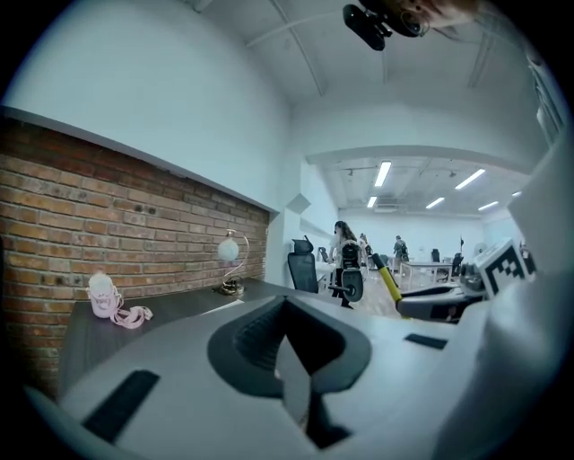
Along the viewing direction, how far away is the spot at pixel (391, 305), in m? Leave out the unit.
2.07
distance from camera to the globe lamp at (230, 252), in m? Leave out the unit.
0.77
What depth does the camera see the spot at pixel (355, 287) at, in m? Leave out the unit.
1.64
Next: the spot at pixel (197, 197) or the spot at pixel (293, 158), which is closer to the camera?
spot at pixel (197, 197)
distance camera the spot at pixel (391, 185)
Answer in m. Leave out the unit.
3.68
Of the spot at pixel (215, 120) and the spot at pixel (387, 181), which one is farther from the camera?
spot at pixel (387, 181)
